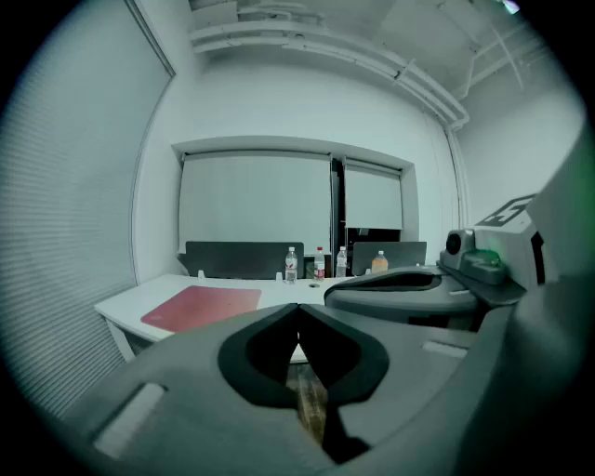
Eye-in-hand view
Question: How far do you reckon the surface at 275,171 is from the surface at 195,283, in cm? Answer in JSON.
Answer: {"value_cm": 99.5}

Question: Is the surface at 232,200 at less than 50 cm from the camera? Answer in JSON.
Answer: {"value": false}

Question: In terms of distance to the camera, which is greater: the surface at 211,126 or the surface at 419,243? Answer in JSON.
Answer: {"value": "surface at 419,243"}

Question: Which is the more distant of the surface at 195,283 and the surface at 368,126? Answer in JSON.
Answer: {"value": "surface at 368,126"}

